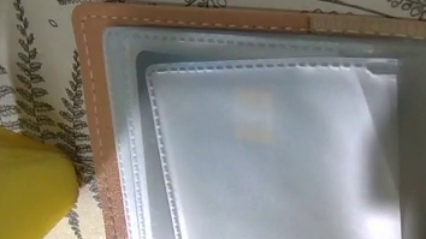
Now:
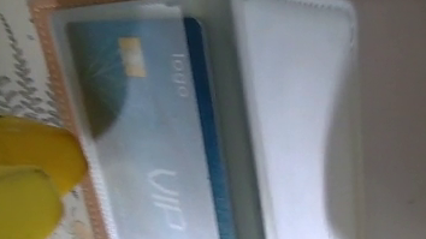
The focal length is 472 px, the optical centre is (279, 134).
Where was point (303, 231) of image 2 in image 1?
out of view
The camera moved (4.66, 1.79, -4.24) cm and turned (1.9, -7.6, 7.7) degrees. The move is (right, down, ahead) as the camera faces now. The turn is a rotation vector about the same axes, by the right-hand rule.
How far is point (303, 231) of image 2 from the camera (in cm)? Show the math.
In image 1: out of view, so can't triangulate
Depth ≈ 12.3 cm
